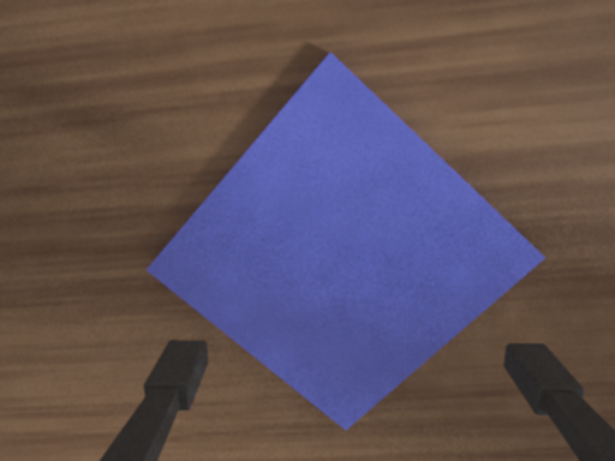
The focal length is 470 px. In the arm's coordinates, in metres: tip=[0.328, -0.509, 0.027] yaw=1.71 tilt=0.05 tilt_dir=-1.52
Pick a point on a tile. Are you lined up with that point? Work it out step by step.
Tile: pixel (342, 249)
Spot straight below the gripper: (350, 274)
Offset right in the picture: about -0.004 m
Offset up in the picture: about 0.010 m
Picture right, in the arm's axes = (cos(yaw), sin(yaw)) = (cos(1.71), sin(1.71)) = (-0.139, 0.990)
Picture up, in the arm's axes = (-sin(yaw), cos(yaw)) = (-0.990, -0.139)
Move = offset right * picture right + offset up * picture up = -0.004 * (-0.139, 0.990) + 0.010 * (-0.990, -0.139) = (-0.009, -0.005) m
New position = tip + move = (0.328, -0.509) + (-0.009, -0.005) = (0.319, -0.514) m
Distance to move = sqrt((-0.009)^2 + (-0.005)^2) = 0.010 m
Lined up (within 0.02 m)? 0.010 < 0.02, so yes
